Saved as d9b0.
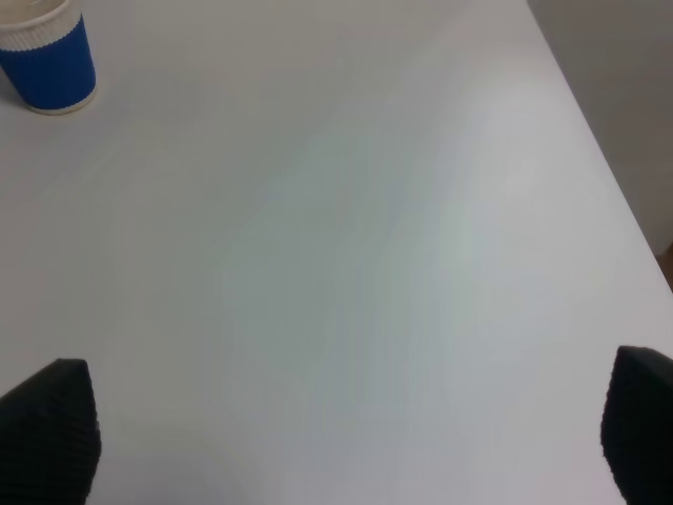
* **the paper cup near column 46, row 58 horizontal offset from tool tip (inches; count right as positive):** -8
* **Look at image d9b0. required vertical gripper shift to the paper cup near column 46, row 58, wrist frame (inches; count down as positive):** -1
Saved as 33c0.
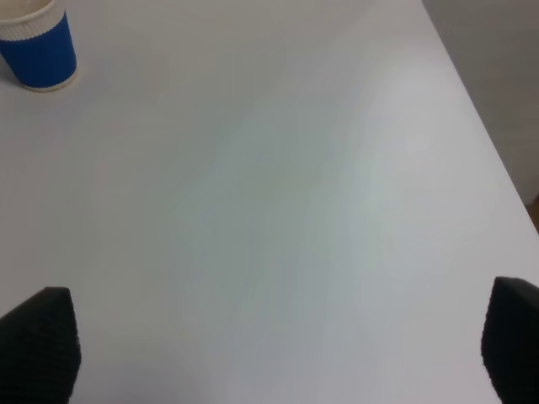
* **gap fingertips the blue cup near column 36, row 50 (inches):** 17
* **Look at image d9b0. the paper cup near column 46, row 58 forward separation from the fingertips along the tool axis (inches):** 15
